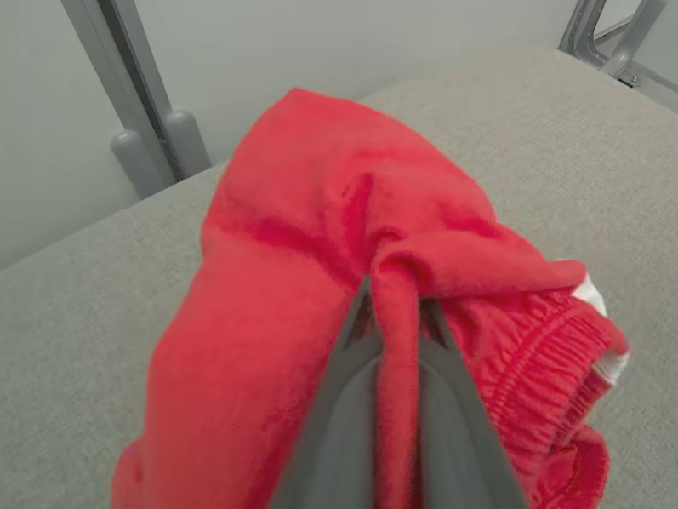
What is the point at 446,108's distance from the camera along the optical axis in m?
0.402

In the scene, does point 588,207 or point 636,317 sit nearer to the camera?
point 636,317

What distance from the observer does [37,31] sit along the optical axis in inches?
18.08

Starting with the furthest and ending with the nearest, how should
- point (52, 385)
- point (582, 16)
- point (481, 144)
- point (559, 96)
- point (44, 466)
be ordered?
point (582, 16) → point (559, 96) → point (481, 144) → point (52, 385) → point (44, 466)

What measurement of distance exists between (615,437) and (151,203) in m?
0.364

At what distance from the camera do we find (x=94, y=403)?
250 mm

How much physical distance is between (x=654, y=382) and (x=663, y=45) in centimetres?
86.6

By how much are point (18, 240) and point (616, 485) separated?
2.240ft

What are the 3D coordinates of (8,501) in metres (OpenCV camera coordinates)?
(-0.162, 0.122, 0.223)

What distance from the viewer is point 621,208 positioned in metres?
0.317

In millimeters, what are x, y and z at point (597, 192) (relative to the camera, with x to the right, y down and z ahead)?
(217, -52, 327)

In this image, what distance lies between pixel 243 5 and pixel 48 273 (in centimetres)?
41.3

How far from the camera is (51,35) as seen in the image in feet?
1.534

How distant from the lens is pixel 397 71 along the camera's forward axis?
0.778 m

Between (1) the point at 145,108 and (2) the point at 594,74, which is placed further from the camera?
(1) the point at 145,108

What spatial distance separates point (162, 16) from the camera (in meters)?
0.514

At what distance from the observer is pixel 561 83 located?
425mm

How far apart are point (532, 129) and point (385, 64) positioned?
17.61 inches

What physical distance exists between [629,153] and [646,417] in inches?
9.92

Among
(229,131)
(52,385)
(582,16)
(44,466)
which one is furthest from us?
(582,16)

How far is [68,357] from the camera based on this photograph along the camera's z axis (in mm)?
271

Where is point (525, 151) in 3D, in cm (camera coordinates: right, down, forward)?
(16.5, -9.2, 35.6)

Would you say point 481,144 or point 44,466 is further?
point 481,144
